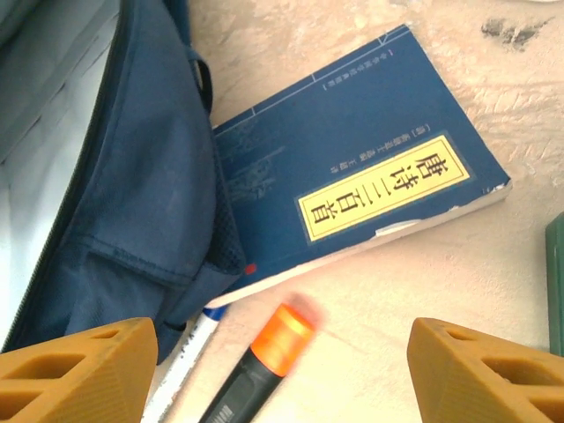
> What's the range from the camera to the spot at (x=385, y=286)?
Approximately 20.0 cm.
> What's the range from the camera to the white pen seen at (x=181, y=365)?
Approximately 22.4 cm.
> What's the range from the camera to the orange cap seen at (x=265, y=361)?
Approximately 20.0 cm.
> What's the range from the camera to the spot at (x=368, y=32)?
Approximately 24.4 cm.
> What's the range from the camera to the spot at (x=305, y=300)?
Approximately 21.6 cm.
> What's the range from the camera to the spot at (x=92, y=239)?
Approximately 15.3 cm.
